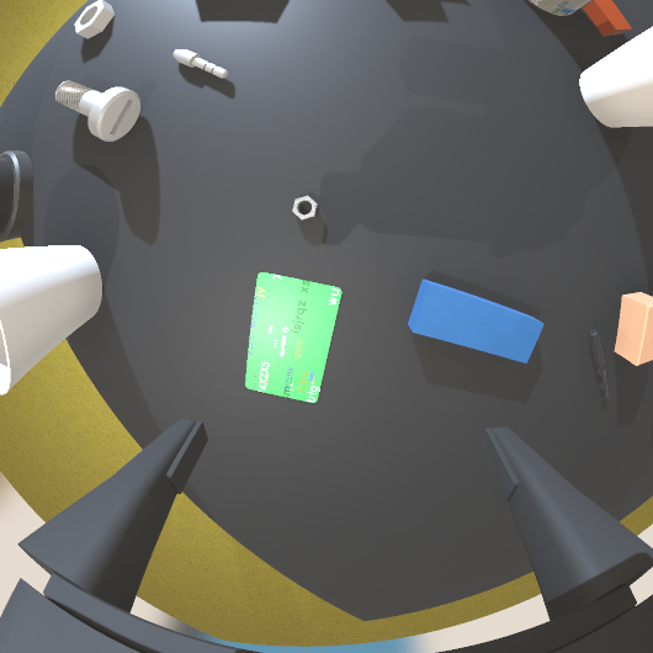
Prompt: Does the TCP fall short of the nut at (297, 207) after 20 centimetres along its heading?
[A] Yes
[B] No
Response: B

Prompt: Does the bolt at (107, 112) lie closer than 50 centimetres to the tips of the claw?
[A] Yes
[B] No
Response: A

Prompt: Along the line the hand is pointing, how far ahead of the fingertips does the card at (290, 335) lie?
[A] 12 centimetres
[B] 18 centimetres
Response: A

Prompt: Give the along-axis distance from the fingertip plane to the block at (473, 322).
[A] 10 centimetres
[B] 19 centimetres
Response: A

